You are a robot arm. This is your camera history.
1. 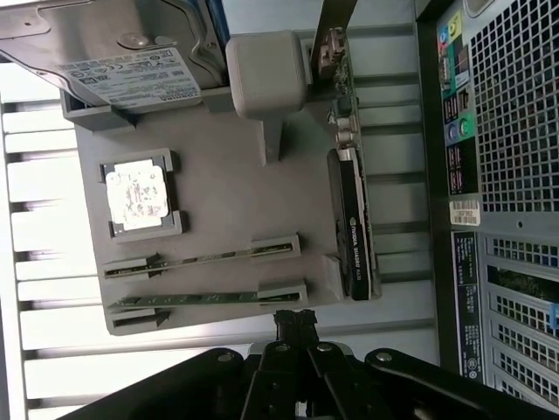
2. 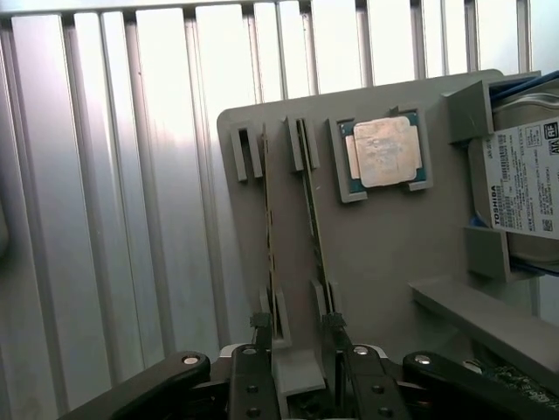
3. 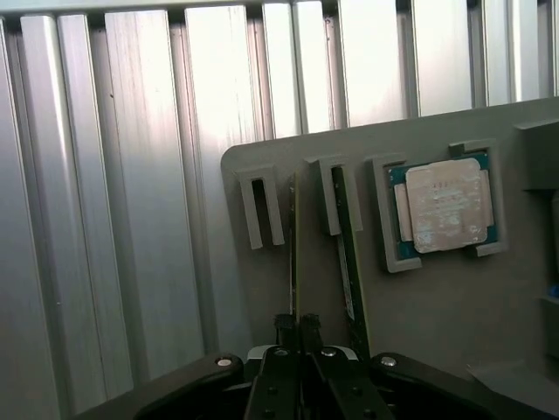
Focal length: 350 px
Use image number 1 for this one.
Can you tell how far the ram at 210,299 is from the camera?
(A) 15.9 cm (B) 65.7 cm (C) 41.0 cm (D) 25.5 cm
(D)
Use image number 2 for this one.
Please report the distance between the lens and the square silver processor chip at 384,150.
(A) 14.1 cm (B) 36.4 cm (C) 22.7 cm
(C)
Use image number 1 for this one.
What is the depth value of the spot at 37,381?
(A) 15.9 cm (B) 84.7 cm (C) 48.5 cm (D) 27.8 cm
(D)
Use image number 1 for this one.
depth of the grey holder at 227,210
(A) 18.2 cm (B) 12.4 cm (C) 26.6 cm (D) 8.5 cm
(C)
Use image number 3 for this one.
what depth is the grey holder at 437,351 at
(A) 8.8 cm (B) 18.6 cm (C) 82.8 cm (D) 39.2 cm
(B)
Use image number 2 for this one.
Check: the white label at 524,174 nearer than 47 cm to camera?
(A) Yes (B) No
(A)
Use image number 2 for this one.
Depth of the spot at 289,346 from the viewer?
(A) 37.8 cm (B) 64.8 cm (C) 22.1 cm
(C)
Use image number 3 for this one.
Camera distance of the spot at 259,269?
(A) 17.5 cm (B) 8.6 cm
(A)
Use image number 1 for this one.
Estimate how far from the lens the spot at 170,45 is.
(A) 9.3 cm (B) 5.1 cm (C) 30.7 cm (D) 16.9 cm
(D)
